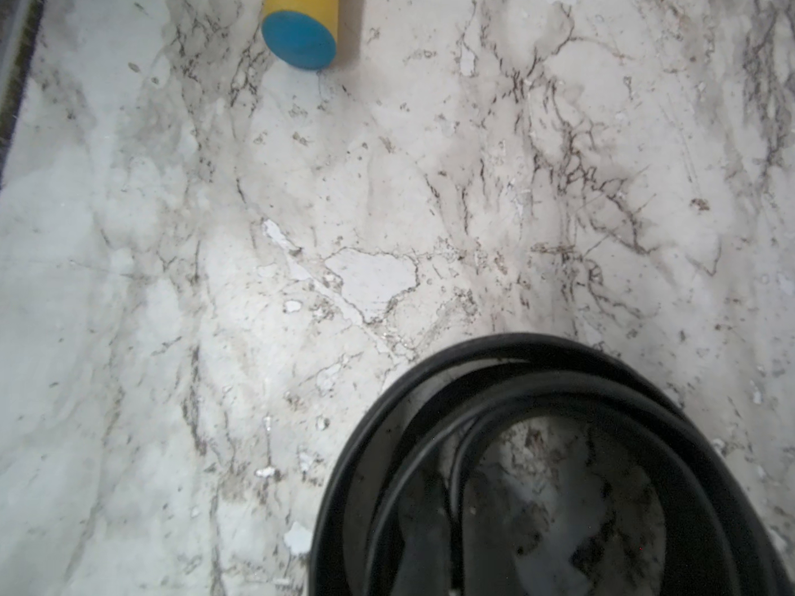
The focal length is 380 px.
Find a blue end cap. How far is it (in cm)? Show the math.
Location: (301, 42)
Edges: (284, 61), (312, 18)
Size in pixels = √((312 − 284)² + (61 − 18)²) = 51 px
Physical size ≈ 1.9 cm
Distance = focal length × physical size / size in pixels = 380 × 1.9 / 51 = 14.2 cm
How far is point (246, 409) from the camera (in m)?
0.12
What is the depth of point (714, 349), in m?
0.14
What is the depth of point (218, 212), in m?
0.13
